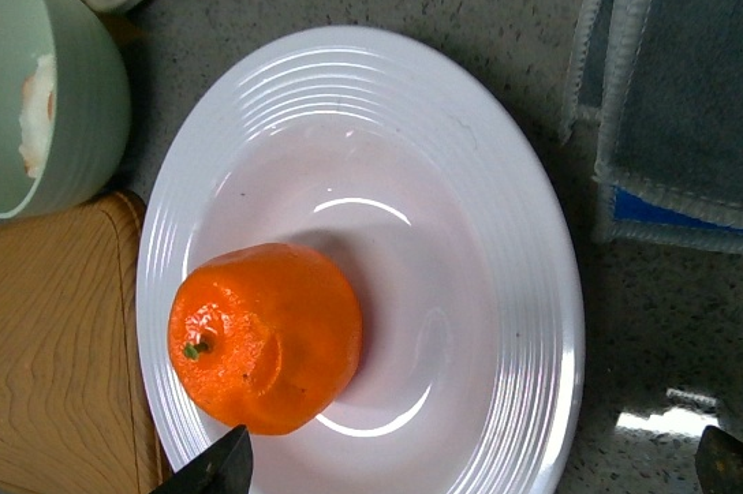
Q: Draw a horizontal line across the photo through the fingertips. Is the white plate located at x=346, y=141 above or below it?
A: Above
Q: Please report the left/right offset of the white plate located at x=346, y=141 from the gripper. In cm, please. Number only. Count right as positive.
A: -3.5
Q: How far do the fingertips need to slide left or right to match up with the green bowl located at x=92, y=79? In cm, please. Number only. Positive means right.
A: -17.3
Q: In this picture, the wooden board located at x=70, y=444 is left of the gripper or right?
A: left
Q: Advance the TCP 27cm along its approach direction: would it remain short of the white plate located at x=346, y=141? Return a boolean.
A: False
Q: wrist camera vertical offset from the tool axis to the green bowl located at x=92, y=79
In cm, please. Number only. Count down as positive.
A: -3.8
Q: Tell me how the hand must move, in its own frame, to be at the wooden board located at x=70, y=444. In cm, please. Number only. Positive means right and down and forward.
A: [-23.9, 18.2, 19.0]
